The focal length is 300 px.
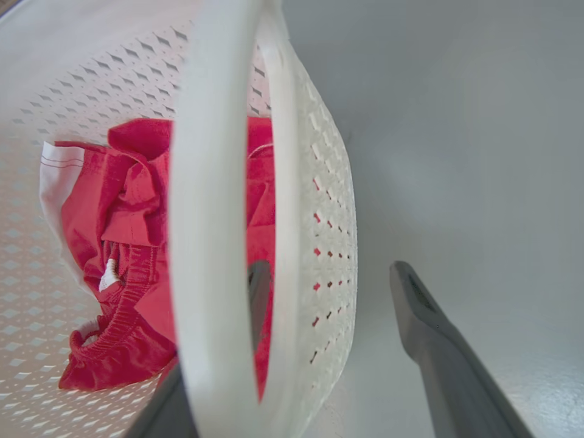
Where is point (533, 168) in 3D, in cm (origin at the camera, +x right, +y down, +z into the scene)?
(13.7, -2.9, 15.4)

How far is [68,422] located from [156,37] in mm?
247

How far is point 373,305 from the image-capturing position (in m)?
0.195

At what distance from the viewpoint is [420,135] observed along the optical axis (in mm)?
186

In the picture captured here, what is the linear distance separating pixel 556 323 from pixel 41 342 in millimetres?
367

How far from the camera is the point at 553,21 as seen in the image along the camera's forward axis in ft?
0.496

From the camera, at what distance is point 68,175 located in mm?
265

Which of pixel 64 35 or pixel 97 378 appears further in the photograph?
pixel 97 378

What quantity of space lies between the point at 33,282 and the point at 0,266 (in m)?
0.026

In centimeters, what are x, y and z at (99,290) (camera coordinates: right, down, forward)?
(-15.0, 5.6, 24.7)

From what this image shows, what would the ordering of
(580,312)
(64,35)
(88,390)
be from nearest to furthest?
(580,312) → (64,35) → (88,390)

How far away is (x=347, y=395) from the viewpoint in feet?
0.655

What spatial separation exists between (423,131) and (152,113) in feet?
0.639

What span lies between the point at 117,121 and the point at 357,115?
18.4 cm

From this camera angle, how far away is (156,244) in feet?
0.731

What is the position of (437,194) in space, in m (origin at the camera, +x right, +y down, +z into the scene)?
(0.091, -0.015, 0.179)

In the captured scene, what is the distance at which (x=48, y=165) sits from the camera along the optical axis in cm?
25.8

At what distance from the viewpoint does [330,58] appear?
22.0cm

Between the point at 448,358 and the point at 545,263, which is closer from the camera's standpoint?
the point at 448,358

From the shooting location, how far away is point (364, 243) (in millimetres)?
200

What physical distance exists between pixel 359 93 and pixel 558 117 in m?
0.121

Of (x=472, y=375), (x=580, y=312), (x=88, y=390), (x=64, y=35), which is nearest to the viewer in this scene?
(x=472, y=375)
